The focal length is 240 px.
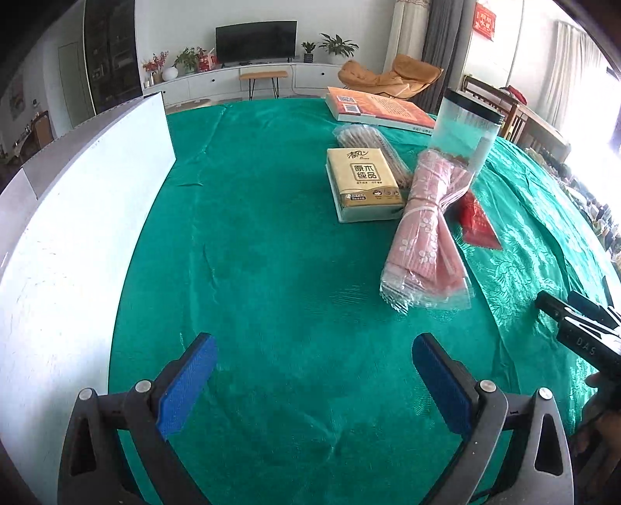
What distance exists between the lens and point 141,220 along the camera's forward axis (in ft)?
0.58

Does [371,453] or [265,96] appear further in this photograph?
[265,96]

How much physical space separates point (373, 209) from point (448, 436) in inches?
6.73

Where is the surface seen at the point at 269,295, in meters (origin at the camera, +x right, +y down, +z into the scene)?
(-0.028, 0.019, 0.149)

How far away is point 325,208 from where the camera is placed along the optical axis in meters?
0.20

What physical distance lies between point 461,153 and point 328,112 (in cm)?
25.5

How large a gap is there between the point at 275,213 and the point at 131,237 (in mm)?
129

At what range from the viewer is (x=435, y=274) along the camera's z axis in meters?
0.14

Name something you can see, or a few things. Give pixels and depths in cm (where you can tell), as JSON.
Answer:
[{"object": "yellow tissue pack", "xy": [363, 182], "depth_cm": 18.4}, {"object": "green tablecloth", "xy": [271, 253], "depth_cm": 17.0}, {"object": "red packet", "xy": [477, 221], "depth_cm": 17.3}, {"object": "white box", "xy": [78, 217]}, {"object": "orange book", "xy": [380, 106], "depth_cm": 36.4}]

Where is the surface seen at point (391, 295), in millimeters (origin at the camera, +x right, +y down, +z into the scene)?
(46, 18, 139)

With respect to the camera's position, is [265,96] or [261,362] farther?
[265,96]

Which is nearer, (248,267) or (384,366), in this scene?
(384,366)

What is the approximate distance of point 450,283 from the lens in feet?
0.43

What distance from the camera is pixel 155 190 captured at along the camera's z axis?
202mm

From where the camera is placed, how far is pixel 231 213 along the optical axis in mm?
193

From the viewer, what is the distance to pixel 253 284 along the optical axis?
0.15m

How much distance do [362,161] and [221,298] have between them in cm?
16.1

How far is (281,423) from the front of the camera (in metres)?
0.10
